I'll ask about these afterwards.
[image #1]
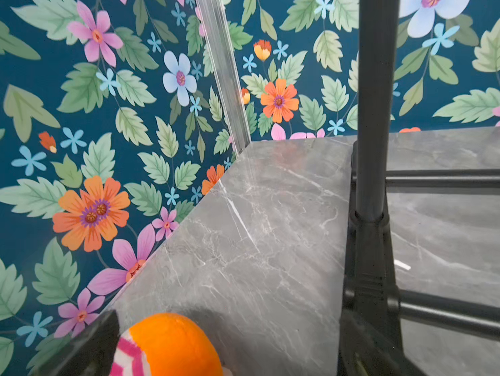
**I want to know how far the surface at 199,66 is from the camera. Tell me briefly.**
Looks like 48.0 cm.

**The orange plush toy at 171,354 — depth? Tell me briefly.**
I'd say 13.9 cm.

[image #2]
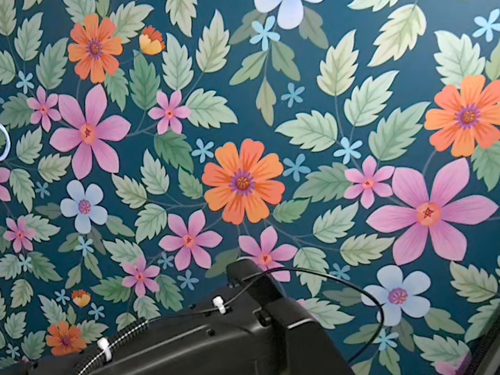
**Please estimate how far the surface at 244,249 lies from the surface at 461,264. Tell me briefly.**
Estimated: 28.7 cm.

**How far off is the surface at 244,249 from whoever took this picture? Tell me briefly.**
Somewhere near 74.5 cm.

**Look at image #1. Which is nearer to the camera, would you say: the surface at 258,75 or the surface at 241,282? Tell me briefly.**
The closer one is the surface at 241,282.

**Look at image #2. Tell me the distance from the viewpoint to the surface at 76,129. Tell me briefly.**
73.4 cm, roughly.

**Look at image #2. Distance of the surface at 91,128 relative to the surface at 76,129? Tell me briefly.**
2.6 cm

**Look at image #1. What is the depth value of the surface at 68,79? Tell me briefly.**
It's roughly 27.5 cm from the lens.

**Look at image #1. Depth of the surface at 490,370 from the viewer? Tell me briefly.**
The camera is 15.7 cm from the surface at 490,370.

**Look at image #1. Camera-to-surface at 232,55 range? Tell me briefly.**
That's 51.6 cm.

